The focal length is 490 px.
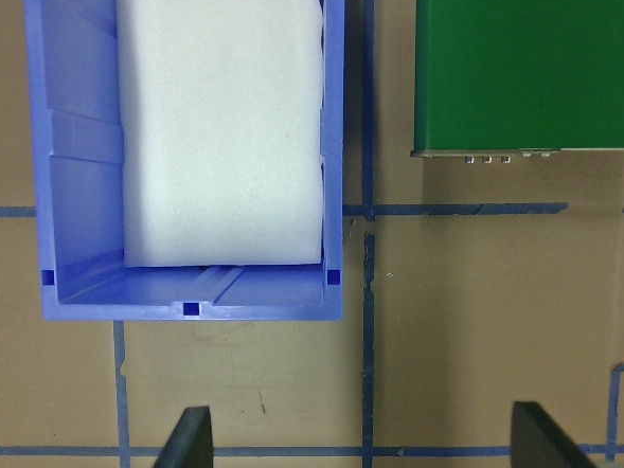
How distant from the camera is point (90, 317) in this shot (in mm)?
331

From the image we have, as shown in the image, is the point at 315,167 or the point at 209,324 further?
the point at 209,324

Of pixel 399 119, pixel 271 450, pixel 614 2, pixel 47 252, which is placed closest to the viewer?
pixel 47 252

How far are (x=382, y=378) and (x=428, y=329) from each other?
0.212 ft

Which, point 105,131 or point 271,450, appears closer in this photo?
point 105,131

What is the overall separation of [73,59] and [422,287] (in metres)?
0.34

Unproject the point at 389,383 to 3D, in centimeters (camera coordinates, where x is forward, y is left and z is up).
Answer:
(47.0, -7.5, -14.5)

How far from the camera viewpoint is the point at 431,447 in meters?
0.47

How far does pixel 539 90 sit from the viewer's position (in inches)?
14.49

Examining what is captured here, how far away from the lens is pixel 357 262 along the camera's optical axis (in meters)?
0.46

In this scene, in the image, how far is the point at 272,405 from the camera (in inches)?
18.75

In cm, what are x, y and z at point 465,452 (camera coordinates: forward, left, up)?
(47.4, -15.0, -21.4)

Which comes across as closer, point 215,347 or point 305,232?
point 305,232

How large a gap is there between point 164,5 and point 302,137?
156mm

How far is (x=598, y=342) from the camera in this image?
45.8 centimetres

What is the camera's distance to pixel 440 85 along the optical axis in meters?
0.37

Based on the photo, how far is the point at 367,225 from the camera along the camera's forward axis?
454 millimetres

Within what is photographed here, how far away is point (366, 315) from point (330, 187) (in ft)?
0.60

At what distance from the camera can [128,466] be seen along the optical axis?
48.9 centimetres

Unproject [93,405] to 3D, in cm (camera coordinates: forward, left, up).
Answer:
(48.3, 21.4, -16.8)

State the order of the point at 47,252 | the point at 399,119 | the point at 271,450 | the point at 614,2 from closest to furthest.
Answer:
the point at 47,252 → the point at 614,2 → the point at 399,119 → the point at 271,450

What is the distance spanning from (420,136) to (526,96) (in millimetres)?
83

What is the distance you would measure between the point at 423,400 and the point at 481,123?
0.871 feet
